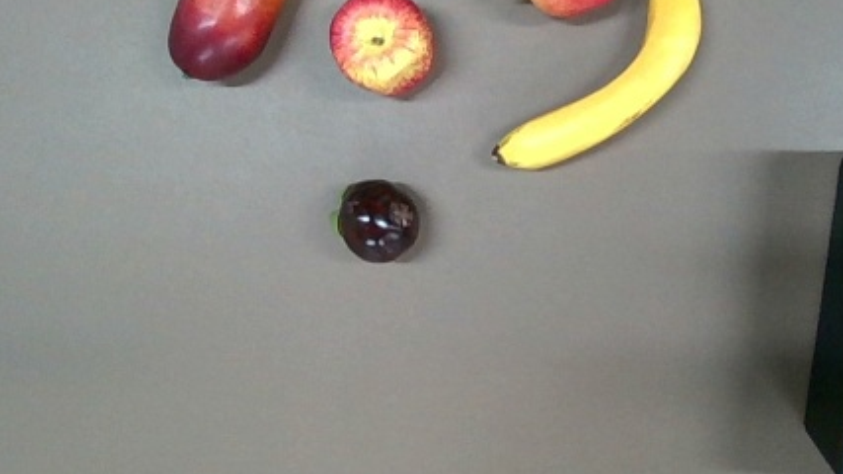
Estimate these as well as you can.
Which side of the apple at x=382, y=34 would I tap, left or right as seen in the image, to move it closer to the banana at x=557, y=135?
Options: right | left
left
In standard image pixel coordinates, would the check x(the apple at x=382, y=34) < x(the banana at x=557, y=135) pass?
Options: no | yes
yes
